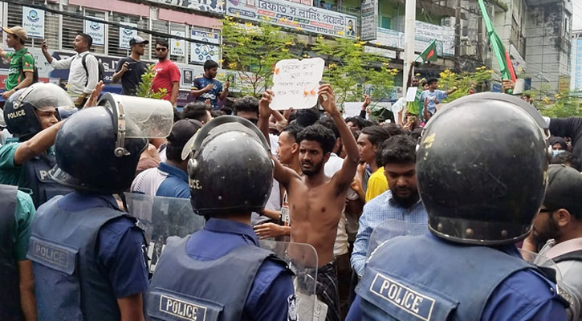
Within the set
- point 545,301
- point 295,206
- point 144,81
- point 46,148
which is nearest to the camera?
point 545,301

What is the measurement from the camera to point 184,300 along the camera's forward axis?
2148 mm

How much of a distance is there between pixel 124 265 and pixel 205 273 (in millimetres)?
618

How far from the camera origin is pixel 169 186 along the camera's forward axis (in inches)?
159

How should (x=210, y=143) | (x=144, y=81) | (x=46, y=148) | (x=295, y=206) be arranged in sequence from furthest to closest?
1. (x=144, y=81)
2. (x=295, y=206)
3. (x=46, y=148)
4. (x=210, y=143)

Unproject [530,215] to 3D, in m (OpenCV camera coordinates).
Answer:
(0.74, 0.17, 1.72)

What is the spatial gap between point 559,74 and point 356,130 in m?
50.9

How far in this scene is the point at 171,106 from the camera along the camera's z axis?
3508 mm

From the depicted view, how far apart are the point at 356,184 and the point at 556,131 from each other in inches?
123

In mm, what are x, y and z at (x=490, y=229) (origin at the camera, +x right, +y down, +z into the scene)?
(606, 209, 1703)

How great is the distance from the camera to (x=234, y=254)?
214 cm

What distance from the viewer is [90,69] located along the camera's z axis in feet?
28.2

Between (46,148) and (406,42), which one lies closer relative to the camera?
(46,148)

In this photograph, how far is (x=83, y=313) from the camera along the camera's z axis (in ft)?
8.63

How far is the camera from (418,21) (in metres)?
37.1

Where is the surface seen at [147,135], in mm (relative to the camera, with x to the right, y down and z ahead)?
(-779, -137, 3031)

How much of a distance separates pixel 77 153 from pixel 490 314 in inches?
81.0

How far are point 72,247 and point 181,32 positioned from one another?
22.5 meters

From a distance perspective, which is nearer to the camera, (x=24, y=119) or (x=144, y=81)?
(x=24, y=119)

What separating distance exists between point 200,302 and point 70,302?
2.96ft

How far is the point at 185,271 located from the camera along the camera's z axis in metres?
2.18

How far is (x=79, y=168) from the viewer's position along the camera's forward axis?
9.09 ft

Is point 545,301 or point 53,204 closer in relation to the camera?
point 545,301
